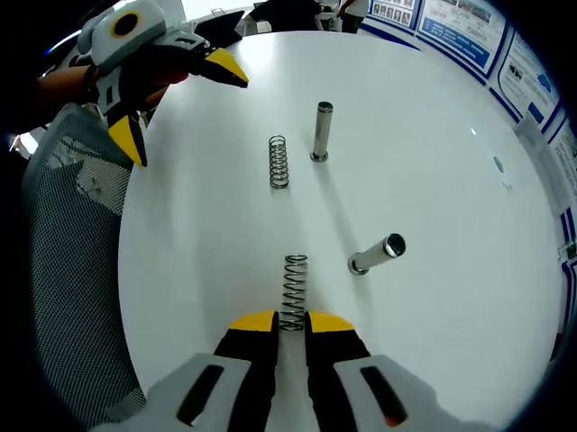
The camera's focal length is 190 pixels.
- range to the spot at pixel (203,304): 4.8 inches
- Distance (the spot at pixel (270,202), the spot at pixel (263,211)): 0.3 inches
- the spot at pixel (270,202) camera range: 6.0 inches
- the spot at pixel (138,245) depth value: 5.5 inches
- farther one between the spot at pixel (398,147) and the spot at pixel (228,275): the spot at pixel (398,147)
- camera-to-spot at pixel (368,168) distance: 6.4 inches
